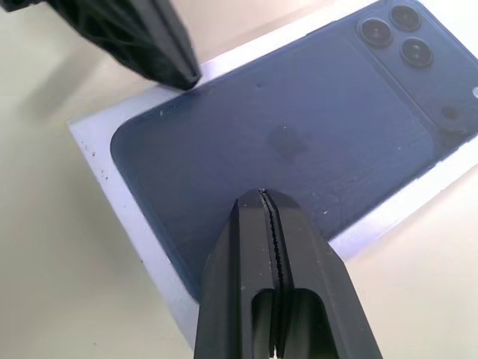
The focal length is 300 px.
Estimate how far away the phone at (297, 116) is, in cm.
12.2
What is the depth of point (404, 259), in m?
0.133
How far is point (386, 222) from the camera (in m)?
0.105
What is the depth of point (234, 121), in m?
0.113
